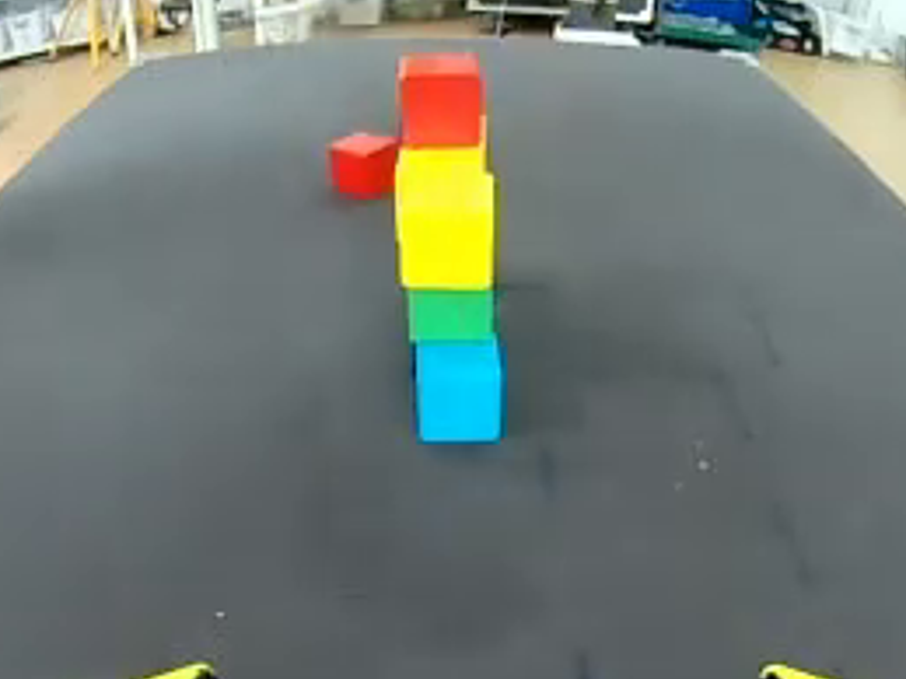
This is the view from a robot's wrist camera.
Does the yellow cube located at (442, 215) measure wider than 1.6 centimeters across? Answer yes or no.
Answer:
yes
